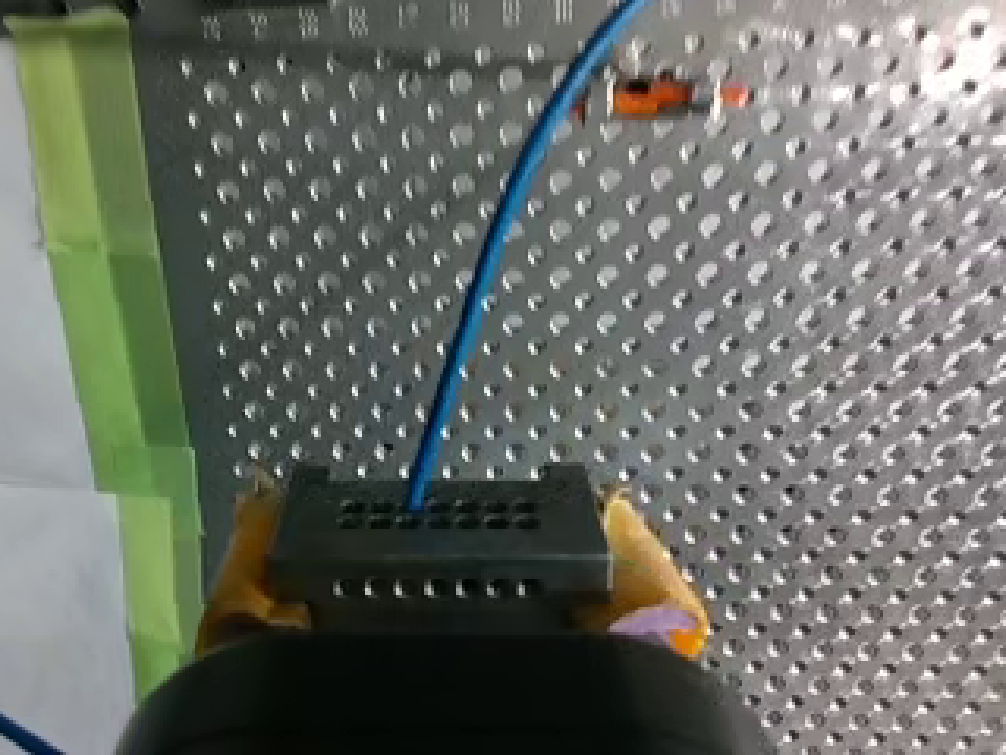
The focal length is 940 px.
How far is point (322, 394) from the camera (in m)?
0.430
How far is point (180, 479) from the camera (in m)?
0.454
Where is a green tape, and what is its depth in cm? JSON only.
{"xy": [73, 51], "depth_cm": 39.1}
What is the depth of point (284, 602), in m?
0.119
